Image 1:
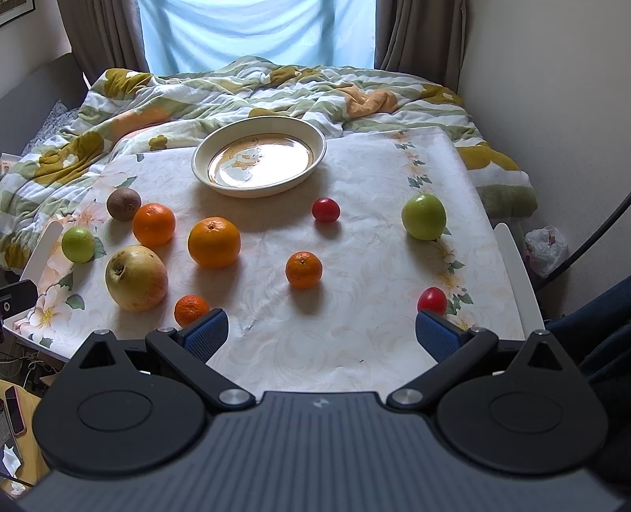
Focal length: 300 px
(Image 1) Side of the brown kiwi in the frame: left.
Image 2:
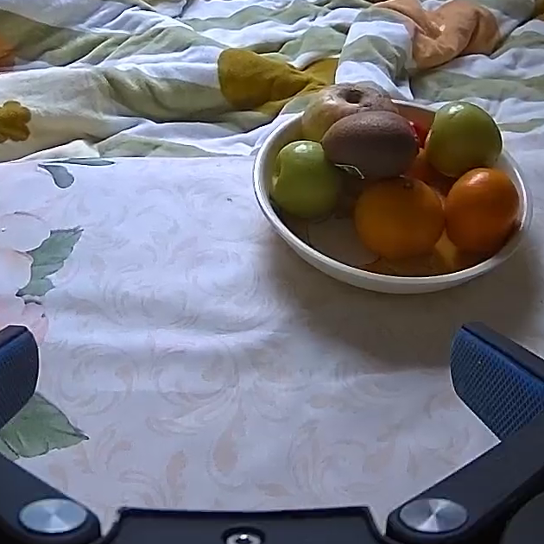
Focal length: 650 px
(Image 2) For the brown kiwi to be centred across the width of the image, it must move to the left.
